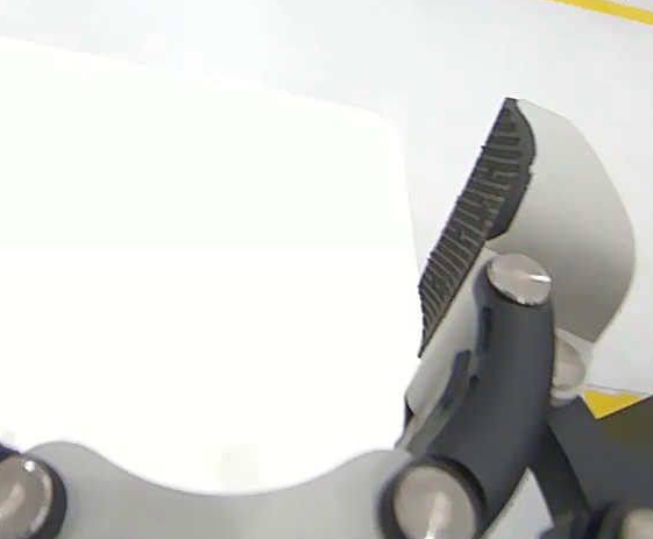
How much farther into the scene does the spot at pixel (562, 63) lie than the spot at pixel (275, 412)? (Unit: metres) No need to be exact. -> Looks like 1.4m.
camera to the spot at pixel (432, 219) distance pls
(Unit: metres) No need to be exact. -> About 1.3m.
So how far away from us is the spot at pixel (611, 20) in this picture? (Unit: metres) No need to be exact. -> It's roughly 1.9m from the lens.
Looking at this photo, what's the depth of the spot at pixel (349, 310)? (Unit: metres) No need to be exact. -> It's about 0.4m away.
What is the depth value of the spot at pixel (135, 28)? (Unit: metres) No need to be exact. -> Around 1.3m.
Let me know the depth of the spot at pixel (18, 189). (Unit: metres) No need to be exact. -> Maybe 0.3m.
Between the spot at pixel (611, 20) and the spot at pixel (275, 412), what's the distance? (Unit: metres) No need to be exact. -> roughly 2.1m
